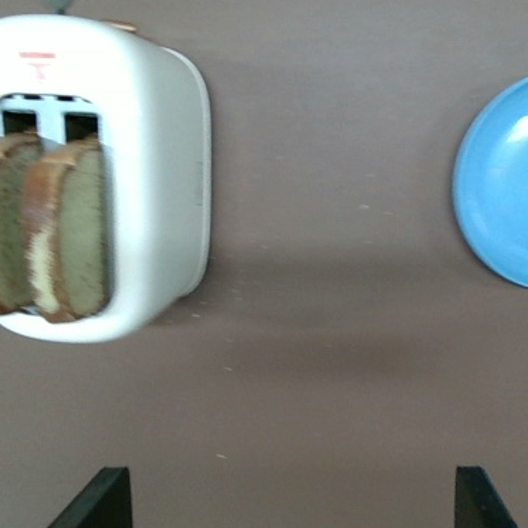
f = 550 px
Query: If the camera rolled a full turn around its lens axis, which side of the image would the white toaster seen at (162, 136) be on, left or right?
Result: Left.
Query: Suppose the image is mirrored across its horizontal midline. Is the white toaster seen at (162, 136) then right or left of centre?
Result: Left.
